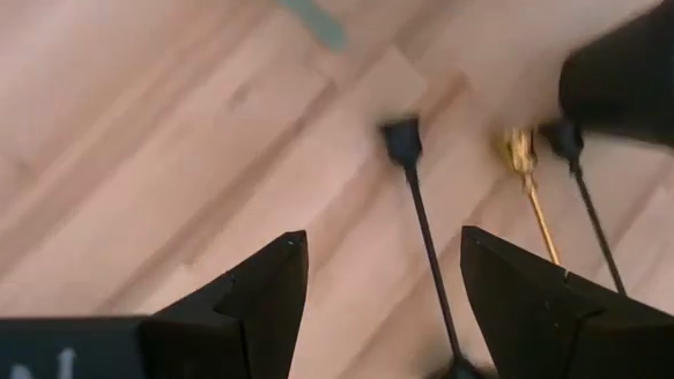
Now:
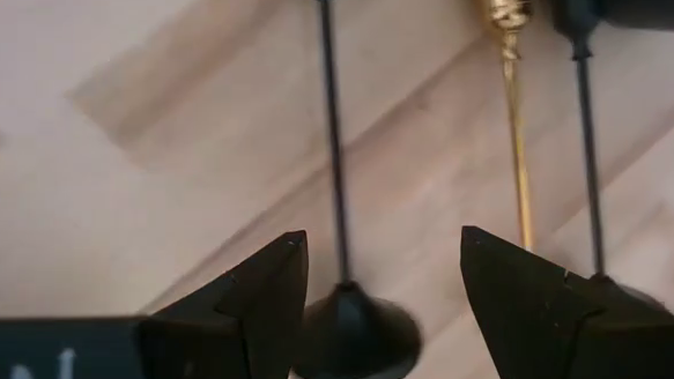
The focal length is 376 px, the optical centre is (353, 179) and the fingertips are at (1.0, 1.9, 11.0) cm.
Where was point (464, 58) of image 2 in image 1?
[498, 190]
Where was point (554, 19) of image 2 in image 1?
[552, 147]
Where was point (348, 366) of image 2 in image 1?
out of view
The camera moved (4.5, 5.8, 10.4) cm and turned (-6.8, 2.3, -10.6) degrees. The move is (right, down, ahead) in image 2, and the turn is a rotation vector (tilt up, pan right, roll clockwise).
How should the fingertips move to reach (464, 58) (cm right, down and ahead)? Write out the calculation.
Match in image 1: (498, 190)
Lens distortion: small
Corrected for the turn = (498, 190) rotated by (6.8, -2.3, 10.6) degrees = (481, 170)
Disparity in y = 170 - 58 = 112 px
Pixels from centre = 170 - 179 = -9 px
Depth = (focal length × move down - pixels from centre × move ahead) / disparity = (376 × 5.8 - (-9) × 10.4) / 112 = (2180.8 - (-93.6)) / 112 = 2274.4 / 112 = 20.3 cm
Right of the camera = (x - centre x) × depth / focal length = (464 - 353) × 20.3 / 376 = 6.0 cm
Down from the camera = (y - centre y) × depth / focal length = (58 - 179) × 20.3 / 376 = -6.5 cm
From the fingertips = (right, down, depth) - fingertips = (6.0, -6.5, 20.3) - (1.0, 1.9, 11.0) = (5.0, -8.4, 9.3) cm
Would the fingertips close on that exact spot? no
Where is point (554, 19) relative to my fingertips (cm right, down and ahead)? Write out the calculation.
Match in image 1: (552, 147)
Lens distortion: small
Corrected for the turn = (552, 147) rotated by (6.8, -2.3, 10.6) degrees = (542, 139)
Disparity in y = 139 - 19 = 120 px
Pixels from centre = 139 - 179 = -40 px
Depth = (focal length × move down - pixels from centre × move ahead) / disparity = (376 × 5.8 - (-40) × 10.4) / 120 = (2180.8 - (-416)) / 120 = 2596.8 / 120 = 21.6 cm
Right of the camera ≈ 11.7 cm
Down from the camera ≈ -9.4 cm
From the fingertips = (right, down, depth) - fingertips = (11.7, -9.4, 21.6) - (1.0, 1.9, 11.0) = (10.7, -11.3, 10.6) cm
Would the fingertips close on that exact spot? no
